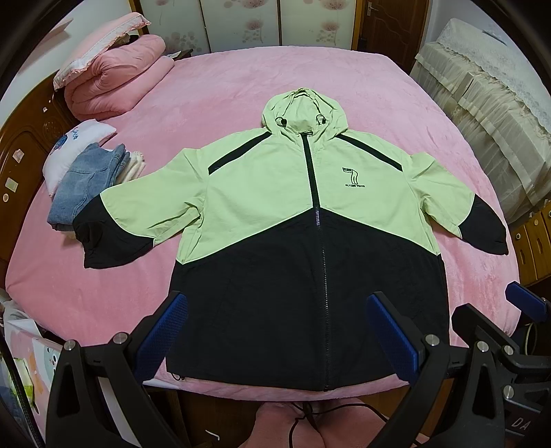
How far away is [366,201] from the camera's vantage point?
1.453ft

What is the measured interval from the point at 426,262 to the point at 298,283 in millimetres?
285

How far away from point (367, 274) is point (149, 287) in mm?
438

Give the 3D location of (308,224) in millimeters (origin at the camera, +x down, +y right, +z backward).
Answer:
(-18, 69, -422)

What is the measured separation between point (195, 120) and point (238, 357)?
0.713 meters

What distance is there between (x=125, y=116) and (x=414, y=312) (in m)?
1.323

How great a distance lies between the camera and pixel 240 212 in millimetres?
441

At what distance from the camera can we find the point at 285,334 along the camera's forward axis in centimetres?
33.6

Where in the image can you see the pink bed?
(240, 86)

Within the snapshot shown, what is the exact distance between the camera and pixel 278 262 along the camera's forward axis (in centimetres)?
39.0

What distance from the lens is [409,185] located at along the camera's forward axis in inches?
17.61

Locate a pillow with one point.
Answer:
[101,46]

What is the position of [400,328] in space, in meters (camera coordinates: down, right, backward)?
(0.042, 0.056, -0.076)

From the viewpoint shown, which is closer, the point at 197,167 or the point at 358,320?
the point at 358,320

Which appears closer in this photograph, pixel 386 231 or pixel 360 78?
pixel 386 231

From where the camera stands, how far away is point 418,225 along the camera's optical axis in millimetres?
407

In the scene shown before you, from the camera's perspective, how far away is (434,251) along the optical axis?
0.380 metres

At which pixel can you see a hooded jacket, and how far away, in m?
(303,220), 0.427 m

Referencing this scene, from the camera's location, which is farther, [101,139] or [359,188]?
[101,139]

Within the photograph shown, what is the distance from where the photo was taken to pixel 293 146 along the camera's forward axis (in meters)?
0.526
